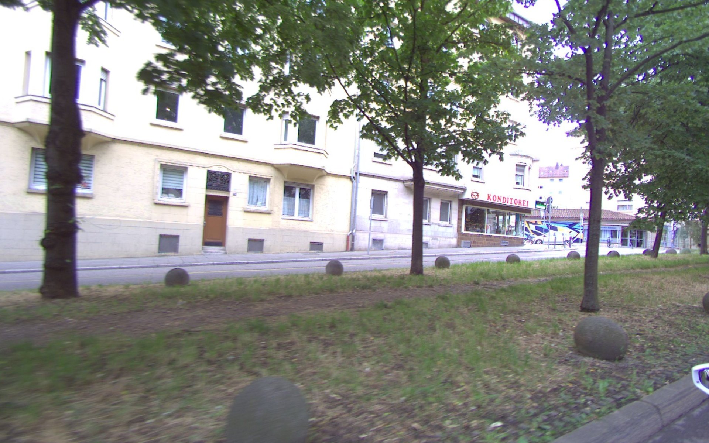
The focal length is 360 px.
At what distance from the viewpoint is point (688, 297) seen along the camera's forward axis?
6.97 metres

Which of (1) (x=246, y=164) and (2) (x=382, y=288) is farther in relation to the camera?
(1) (x=246, y=164)

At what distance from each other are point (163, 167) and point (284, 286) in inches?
467

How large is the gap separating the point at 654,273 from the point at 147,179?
723 inches

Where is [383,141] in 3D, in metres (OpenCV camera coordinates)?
(0.72, -2.18, 10.02)

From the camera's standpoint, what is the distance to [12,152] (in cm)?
1335

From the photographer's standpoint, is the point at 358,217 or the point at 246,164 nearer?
the point at 246,164

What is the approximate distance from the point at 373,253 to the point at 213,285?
38.7ft

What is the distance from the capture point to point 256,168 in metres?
17.9

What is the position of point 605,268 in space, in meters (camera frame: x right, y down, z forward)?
(6.98, 1.22, 10.24)

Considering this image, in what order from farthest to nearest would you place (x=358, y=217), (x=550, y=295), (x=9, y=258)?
(x=358, y=217) → (x=9, y=258) → (x=550, y=295)

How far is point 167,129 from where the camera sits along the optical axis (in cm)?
1591

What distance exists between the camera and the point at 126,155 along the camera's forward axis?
596 inches

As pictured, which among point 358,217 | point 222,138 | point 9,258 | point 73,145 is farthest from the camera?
point 358,217

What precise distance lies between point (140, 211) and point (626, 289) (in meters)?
16.8

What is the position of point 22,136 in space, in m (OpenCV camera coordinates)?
(-12.42, -3.15, 13.48)

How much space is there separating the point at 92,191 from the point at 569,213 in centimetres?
4786

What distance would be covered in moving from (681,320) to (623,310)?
704mm

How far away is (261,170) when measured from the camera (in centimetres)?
1801

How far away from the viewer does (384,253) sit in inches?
741

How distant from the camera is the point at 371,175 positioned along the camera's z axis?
21339 mm

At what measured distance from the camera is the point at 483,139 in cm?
918

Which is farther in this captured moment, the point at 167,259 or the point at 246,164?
the point at 246,164
